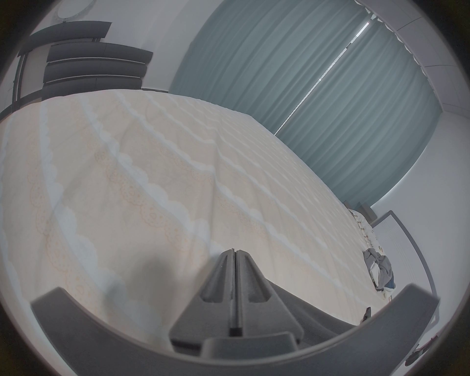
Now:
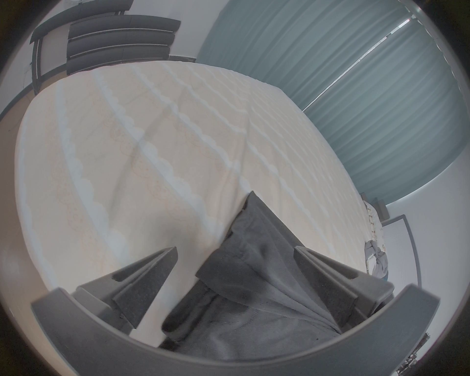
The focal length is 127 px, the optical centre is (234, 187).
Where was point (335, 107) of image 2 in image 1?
[305, 125]
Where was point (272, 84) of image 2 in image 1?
[242, 112]
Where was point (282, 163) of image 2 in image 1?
[265, 202]
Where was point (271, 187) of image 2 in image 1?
[256, 244]
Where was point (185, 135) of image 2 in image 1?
[120, 188]
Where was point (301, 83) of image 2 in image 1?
[270, 108]
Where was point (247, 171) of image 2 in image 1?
[219, 231]
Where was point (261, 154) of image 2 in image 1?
[237, 196]
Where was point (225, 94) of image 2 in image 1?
[189, 123]
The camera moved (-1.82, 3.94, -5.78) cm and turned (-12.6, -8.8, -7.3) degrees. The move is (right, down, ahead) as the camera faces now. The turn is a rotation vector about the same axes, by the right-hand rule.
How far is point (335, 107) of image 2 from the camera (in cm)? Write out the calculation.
Same point in image 1: (305, 125)
Lens distortion: too large to triangulate
Depth by eye ≈ 95.5 cm
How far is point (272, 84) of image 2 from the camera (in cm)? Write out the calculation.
Same point in image 1: (242, 112)
Lens distortion: too large to triangulate
Depth by eye ≈ 116.7 cm
